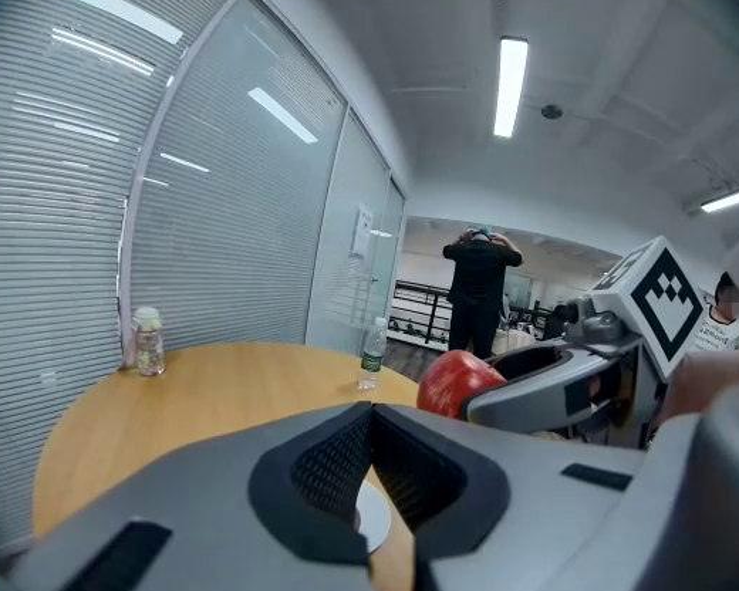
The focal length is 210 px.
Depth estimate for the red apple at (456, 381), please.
0.14 m.
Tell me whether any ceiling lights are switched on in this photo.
Yes, the ceiling lights are on.
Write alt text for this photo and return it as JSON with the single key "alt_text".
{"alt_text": "Wide-angle view over a gripper's jaws toward a round wooden table with bottles, with a second gripper holding a red object and a person in black standing in the background."}
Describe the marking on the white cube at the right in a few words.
Black diamond with a white pixelated shape inside
